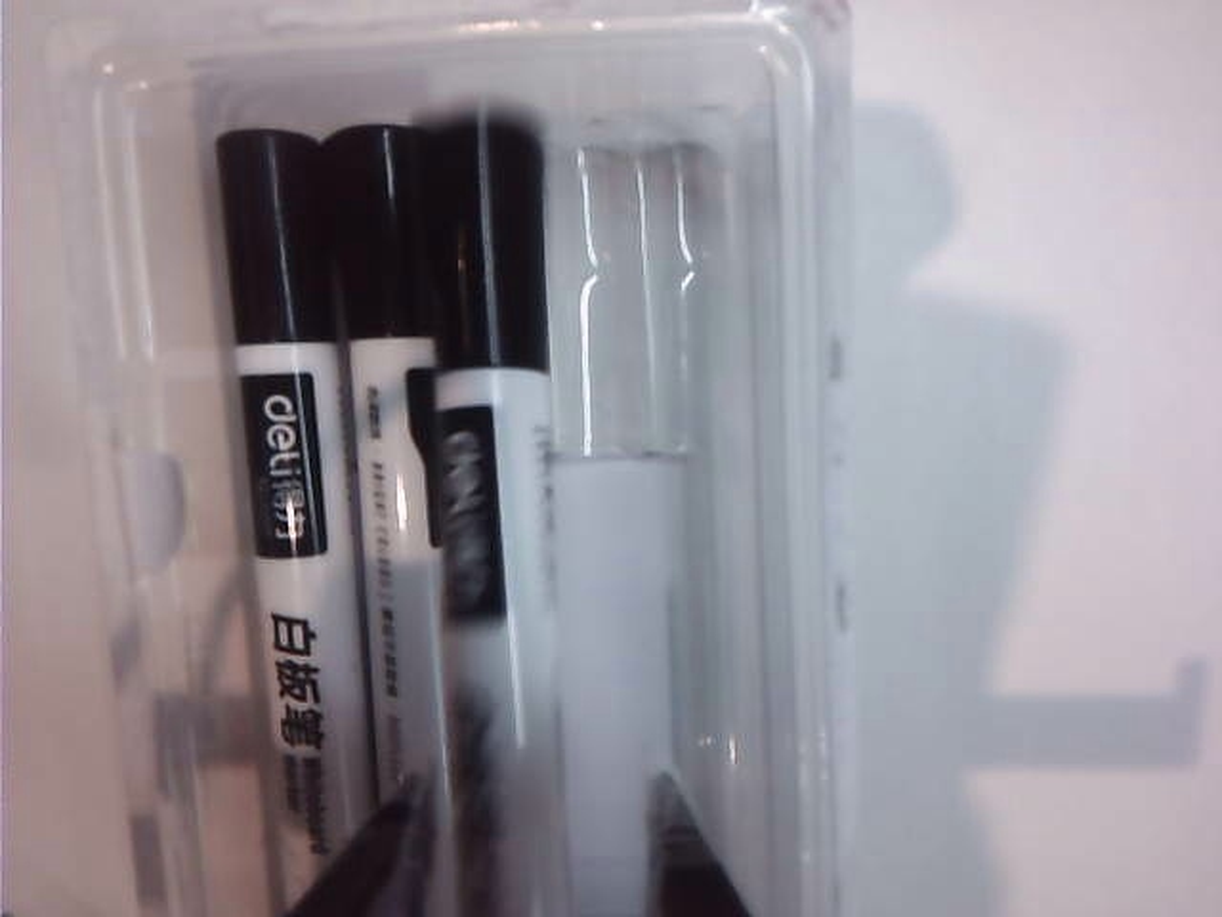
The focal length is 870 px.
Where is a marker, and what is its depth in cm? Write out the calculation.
Pixel: (270, 167)
Edges: (255, 517), (348, 509)
Span in pixels = √((348 - 255)² + (517 - 509)²) = 93 px
True span ≈ 1.3 cm
Depth = focal length · true span / span in pixels = 870 · 1.3 / 93 = 12.2 cm
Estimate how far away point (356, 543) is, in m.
0.129
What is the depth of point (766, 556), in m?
0.137
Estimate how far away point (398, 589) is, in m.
0.128
